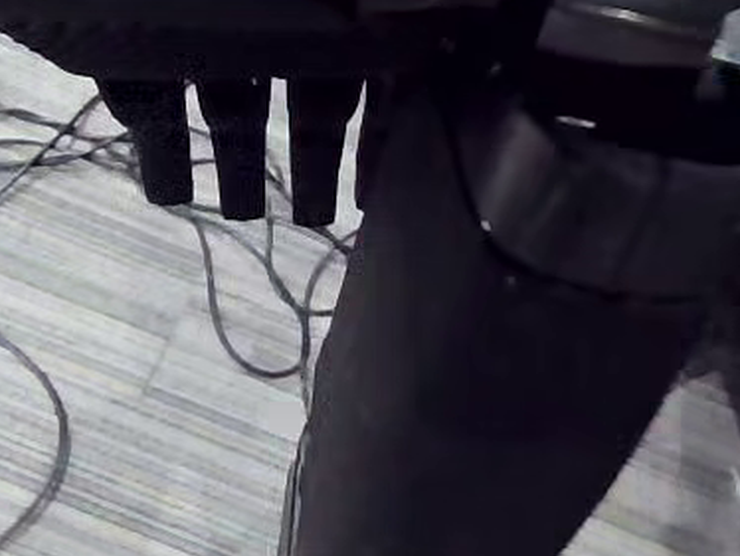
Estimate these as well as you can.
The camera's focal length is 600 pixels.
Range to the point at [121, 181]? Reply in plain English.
I'd say 674 mm.

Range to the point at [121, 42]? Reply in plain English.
I'd say 63 mm.

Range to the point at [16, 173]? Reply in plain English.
I'd say 643 mm.

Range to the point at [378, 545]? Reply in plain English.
I'd say 80 mm.

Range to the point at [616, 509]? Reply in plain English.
I'd say 685 mm.

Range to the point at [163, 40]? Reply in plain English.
I'd say 62 mm.

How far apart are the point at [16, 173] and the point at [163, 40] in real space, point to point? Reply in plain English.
700 mm or so.

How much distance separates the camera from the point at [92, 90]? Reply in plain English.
The depth is 713 mm.

